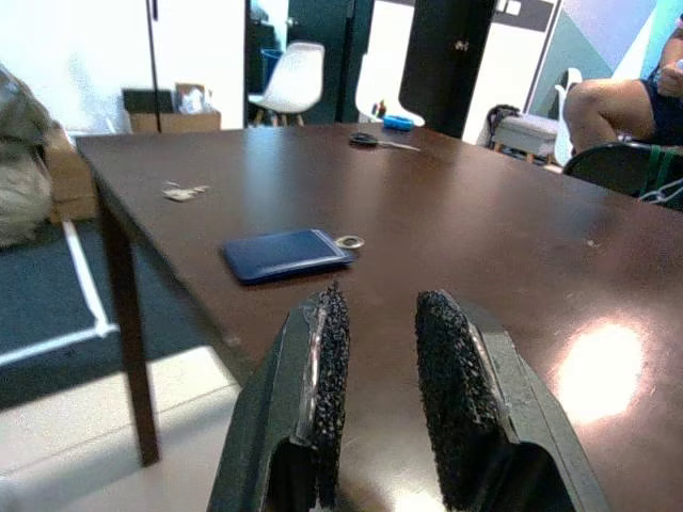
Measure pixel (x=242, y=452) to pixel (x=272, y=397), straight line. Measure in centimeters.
About 0.9 centimeters.

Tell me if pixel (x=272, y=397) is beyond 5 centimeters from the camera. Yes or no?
Yes.

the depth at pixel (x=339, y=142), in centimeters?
About 82.2 centimeters.

